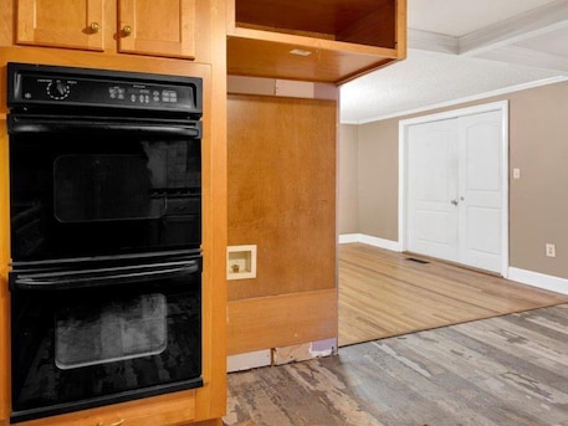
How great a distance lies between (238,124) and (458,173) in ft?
13.9

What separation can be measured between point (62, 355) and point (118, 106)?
96 cm

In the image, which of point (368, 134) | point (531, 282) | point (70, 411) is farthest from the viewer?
point (368, 134)

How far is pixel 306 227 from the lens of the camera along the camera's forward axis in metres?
2.77

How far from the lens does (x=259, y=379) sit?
2590 millimetres

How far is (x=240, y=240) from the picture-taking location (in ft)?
8.50

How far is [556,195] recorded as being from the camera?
4.56 metres

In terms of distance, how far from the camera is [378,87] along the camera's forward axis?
476 cm

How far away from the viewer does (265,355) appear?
108 inches

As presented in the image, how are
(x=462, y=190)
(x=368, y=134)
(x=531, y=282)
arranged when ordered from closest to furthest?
(x=531, y=282) → (x=462, y=190) → (x=368, y=134)

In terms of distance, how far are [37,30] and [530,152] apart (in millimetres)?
4841

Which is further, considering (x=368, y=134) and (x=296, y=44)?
(x=368, y=134)

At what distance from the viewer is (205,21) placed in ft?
5.87

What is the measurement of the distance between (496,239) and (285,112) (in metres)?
3.79

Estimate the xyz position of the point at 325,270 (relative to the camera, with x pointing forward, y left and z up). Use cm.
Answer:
(283, -26, -37)

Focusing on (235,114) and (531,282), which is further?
(531,282)

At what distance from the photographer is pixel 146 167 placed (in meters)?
1.69

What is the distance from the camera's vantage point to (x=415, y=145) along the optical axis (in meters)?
6.58

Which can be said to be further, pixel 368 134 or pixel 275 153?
pixel 368 134

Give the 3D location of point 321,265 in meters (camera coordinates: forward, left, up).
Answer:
(2.82, -0.24, -0.34)

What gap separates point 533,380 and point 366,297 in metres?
1.87

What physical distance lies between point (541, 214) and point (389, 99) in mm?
2205

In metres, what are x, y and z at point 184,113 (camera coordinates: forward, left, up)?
(1.73, 0.40, 0.40)
